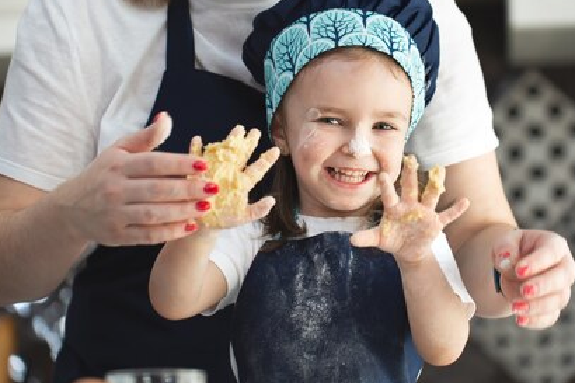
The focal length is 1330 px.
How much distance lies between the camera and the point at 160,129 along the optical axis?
43.3 inches

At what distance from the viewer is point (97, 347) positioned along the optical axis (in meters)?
1.59

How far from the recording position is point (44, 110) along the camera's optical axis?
1.52 m

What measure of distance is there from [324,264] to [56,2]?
0.47 metres

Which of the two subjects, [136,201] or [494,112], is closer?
[136,201]

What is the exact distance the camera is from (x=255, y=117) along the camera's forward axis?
153cm

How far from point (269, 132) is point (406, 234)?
0.31 meters

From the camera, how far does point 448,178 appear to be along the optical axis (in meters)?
1.53

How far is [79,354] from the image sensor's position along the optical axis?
161cm

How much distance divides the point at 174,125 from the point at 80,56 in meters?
0.14

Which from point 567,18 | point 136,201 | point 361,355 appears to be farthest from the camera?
point 567,18

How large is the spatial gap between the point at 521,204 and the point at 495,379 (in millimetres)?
362

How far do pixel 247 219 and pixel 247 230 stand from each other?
0.96 feet

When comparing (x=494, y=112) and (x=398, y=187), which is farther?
(x=494, y=112)

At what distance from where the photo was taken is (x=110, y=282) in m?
1.60

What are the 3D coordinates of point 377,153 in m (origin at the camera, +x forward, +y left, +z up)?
(1.32, -0.09, 0.04)

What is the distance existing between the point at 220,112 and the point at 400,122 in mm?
254

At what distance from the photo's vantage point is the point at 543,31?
2.47m

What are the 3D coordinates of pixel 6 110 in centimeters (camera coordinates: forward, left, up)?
(153, 32, 9)

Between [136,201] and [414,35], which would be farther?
[414,35]

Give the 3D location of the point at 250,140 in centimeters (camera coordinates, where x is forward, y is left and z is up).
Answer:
(113, 3, 4)

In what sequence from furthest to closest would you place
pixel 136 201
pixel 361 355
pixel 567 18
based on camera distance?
1. pixel 567 18
2. pixel 361 355
3. pixel 136 201

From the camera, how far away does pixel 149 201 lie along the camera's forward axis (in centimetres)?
111
